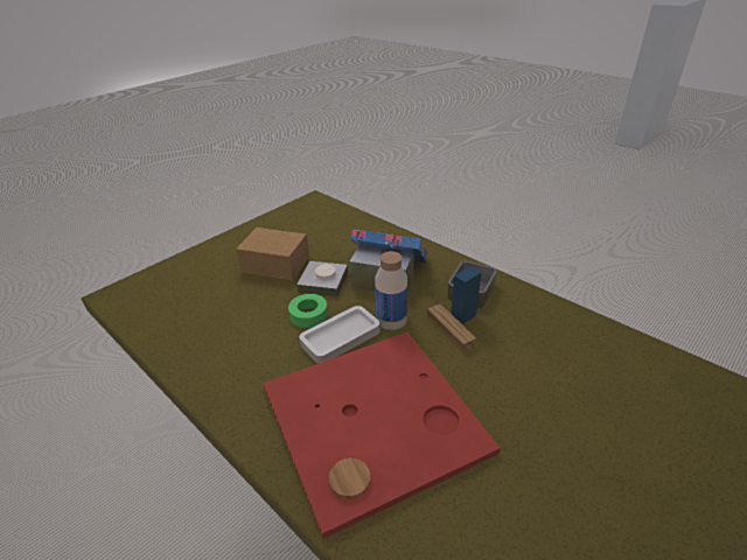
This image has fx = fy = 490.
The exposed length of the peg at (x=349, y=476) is 0.8 cm.
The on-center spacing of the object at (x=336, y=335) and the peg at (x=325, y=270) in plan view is 14.0 cm.
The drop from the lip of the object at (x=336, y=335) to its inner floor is 0.9 cm.
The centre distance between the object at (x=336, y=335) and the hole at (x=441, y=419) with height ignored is 20.4 cm.
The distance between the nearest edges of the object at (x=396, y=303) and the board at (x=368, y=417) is 2.2 cm.
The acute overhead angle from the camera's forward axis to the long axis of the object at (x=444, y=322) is 27 deg.
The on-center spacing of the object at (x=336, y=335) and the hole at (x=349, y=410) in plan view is 14.3 cm.
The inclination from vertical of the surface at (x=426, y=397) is 90 deg.
